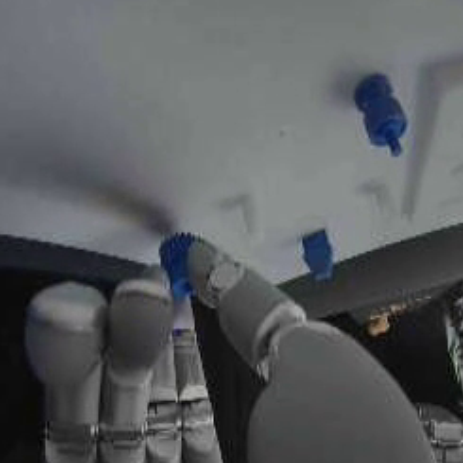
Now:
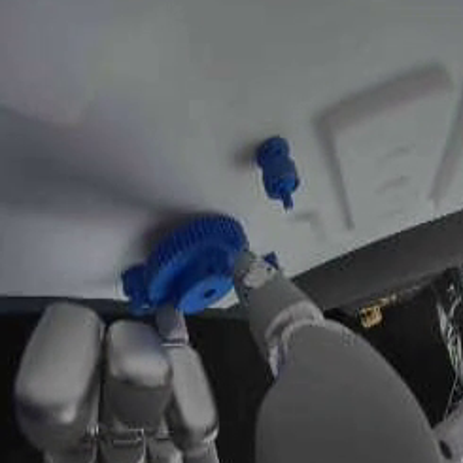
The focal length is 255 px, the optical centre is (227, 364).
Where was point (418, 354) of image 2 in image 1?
[423, 365]
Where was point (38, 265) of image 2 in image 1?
[58, 192]
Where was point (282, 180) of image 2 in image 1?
[390, 122]
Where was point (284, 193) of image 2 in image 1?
[391, 137]
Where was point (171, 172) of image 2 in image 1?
[262, 80]
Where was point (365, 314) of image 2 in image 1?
[373, 321]
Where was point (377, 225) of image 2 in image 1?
[432, 215]
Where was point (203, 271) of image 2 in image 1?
moved
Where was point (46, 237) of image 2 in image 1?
[76, 144]
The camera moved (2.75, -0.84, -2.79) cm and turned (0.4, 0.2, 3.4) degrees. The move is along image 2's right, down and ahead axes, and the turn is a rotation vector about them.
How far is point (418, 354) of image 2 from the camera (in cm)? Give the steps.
In image 1: (423, 365)
Lens distortion: too large to triangulate
Estimated depth ≈ 201.3 cm
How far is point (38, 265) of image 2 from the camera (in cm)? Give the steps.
In image 1: (58, 192)
Lens distortion: too large to triangulate
Estimated depth ≈ 10.6 cm
